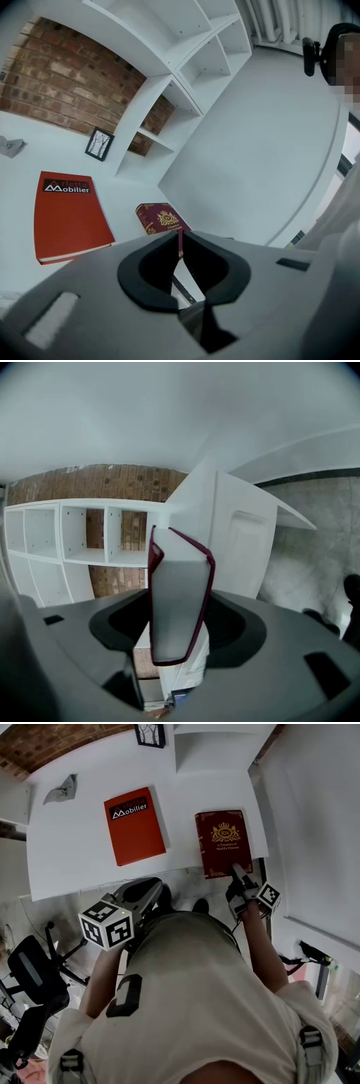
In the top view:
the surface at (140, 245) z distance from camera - 71 mm
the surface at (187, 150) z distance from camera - 966 mm
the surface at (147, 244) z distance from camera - 74 mm
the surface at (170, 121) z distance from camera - 658 mm
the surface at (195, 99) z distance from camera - 439 mm
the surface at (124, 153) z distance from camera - 408 mm
